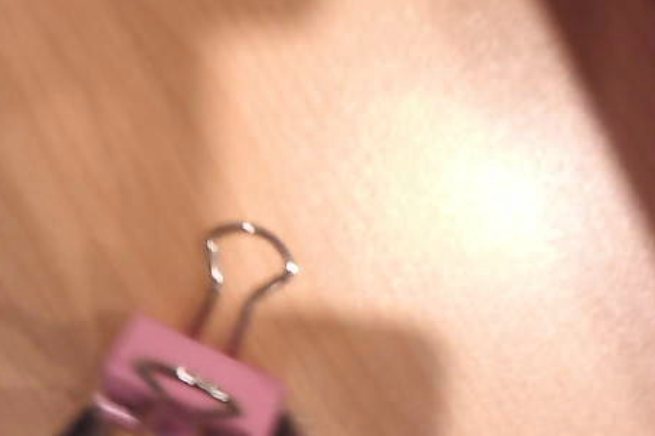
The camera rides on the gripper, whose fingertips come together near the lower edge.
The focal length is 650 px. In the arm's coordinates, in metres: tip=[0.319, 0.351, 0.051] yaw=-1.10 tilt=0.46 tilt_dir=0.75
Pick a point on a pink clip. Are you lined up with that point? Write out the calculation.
Pink clip: at (170, 386)
Spot straight below the gripper: (183, 423)
Error right in the image ≈ -0.001 m
Error up in the image ≈ 0.007 m
Image right, in the arm's axes = (cos(yaw), sin(yaw)) = (cos(-1.10), sin(-1.10)) = (0.454, -0.891)
Image up, in the arm's axes = (-sin(yaw), cos(yaw)) = (0.891, 0.454)
Move = error right × image right + error up × image up = -0.001 × (0.454, -0.891) + 0.007 × (0.891, 0.454) = (0.006, 0.004) m
New position = tip + move = (0.319, 0.351) + (0.006, 0.004) = (0.325, 0.355) m
Distance to move = √(0.006² + 0.004²) = 0.007 m
Lined up (within 0.02 m)? 0.007 < 0.02, so yes
